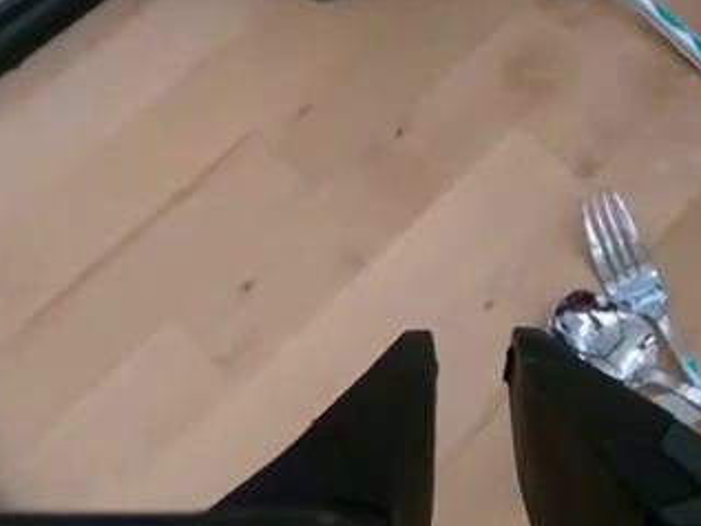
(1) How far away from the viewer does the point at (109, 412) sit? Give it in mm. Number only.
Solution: 338
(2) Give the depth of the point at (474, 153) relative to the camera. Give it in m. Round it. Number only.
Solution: 0.37
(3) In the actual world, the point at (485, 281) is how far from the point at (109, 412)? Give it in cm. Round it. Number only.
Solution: 19
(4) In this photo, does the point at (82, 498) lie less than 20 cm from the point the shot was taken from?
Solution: No
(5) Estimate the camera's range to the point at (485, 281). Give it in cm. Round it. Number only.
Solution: 35
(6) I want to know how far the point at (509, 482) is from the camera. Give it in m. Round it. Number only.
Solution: 0.32
